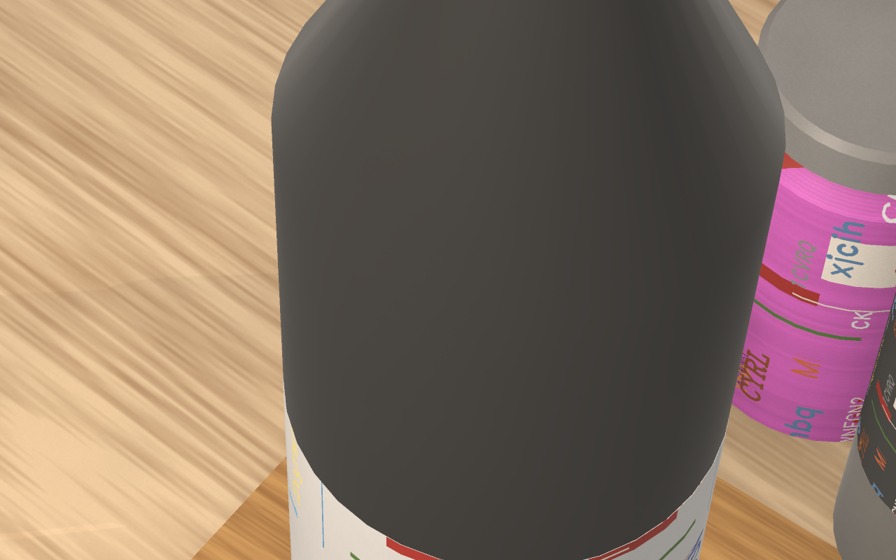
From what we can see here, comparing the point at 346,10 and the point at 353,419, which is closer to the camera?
the point at 346,10

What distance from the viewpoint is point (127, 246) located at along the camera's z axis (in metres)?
0.69

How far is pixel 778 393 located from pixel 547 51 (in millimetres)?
287

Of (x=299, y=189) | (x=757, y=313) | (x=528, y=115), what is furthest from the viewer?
(x=757, y=313)

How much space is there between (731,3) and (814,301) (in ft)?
0.58

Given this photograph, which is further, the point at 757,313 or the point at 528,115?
the point at 757,313

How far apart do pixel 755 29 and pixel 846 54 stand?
170 millimetres

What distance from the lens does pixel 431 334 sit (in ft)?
1.30

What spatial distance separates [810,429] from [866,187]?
0.10 metres

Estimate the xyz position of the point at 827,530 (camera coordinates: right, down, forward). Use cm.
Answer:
(10.0, 6.6, 64.0)

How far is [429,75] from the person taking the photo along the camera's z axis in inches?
14.80

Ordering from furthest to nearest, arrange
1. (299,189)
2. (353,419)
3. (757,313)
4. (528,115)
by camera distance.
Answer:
(757,313), (353,419), (299,189), (528,115)

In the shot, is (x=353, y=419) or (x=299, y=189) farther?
(x=353, y=419)

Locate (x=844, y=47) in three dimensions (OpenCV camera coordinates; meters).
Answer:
(0.095, -0.056, 0.581)

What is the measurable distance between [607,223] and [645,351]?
30 millimetres

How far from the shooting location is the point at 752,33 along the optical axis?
0.75 meters

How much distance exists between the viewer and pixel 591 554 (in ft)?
1.48

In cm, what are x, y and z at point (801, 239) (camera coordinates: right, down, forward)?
(8.6, -1.0, 58.9)

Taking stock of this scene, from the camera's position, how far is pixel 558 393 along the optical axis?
404 millimetres

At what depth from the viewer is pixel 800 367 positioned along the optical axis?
0.63 metres

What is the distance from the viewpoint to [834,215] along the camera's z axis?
22.72 inches

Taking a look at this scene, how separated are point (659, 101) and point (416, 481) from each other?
0.09 meters

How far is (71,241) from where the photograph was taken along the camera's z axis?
0.69 meters
